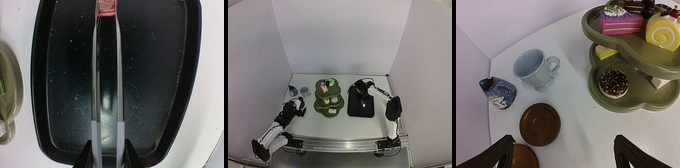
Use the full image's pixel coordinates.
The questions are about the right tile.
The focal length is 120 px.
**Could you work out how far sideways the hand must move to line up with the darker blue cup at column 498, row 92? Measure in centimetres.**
Left: 18.4 centimetres

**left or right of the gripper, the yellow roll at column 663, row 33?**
Right

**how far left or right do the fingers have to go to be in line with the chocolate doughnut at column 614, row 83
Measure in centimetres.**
Right: 10.7 centimetres

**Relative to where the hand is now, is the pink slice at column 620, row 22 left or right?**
Right

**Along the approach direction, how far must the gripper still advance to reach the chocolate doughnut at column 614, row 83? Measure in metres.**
0.157 metres

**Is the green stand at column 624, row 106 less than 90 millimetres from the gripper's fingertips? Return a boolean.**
False

